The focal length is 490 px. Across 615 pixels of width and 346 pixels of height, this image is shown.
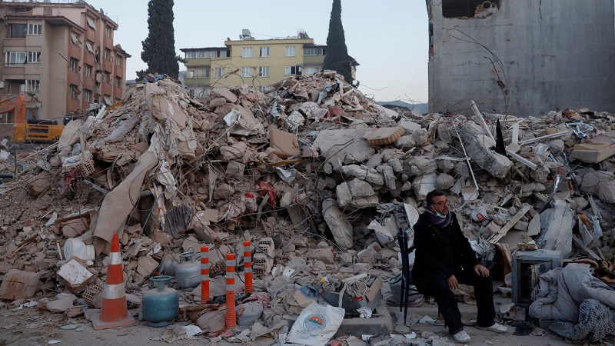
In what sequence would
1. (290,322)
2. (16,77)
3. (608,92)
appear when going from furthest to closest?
(16,77) > (608,92) > (290,322)

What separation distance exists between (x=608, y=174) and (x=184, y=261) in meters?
7.46

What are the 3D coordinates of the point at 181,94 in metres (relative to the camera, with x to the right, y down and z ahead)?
(-2.60, -1.62, 10.01)

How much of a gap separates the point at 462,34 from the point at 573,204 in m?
11.4

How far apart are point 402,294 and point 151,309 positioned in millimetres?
2650

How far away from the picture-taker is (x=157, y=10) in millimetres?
33094

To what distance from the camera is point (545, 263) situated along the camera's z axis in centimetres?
527

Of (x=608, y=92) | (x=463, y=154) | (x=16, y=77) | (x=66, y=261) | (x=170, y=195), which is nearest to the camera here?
(x=66, y=261)

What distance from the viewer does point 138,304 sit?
18.9ft

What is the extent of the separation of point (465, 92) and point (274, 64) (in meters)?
38.4

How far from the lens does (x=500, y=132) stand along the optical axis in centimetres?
879

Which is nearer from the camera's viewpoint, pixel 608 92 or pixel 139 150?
pixel 139 150

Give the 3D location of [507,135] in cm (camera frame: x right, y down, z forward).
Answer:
(409, -76, 995)

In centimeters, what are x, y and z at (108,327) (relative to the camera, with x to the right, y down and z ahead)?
(-205, 159, 502)

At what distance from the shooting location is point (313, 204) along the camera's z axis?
28.9ft

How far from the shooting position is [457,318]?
15.1 feet

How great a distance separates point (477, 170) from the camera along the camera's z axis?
880 centimetres

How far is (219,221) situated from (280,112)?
372 cm

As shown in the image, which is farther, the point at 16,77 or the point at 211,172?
the point at 16,77

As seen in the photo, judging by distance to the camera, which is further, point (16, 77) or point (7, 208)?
point (16, 77)

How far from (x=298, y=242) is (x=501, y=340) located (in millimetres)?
4001

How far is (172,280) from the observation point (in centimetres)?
662

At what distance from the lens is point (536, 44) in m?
17.9
